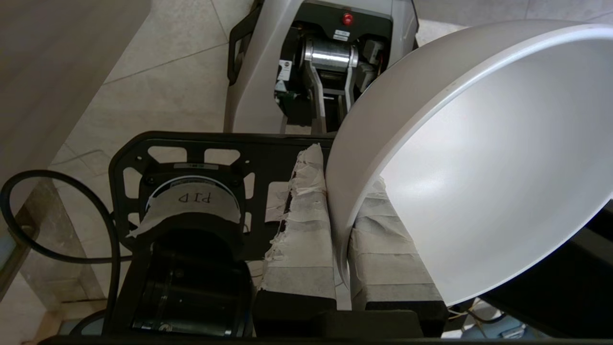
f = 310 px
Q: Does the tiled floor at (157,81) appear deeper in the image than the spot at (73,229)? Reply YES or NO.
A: NO
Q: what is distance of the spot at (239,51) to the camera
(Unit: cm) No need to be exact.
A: 80 cm
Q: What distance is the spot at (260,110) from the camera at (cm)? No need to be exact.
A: 90 cm
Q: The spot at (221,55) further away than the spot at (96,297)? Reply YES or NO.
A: NO
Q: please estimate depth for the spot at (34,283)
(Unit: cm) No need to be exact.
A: 152 cm
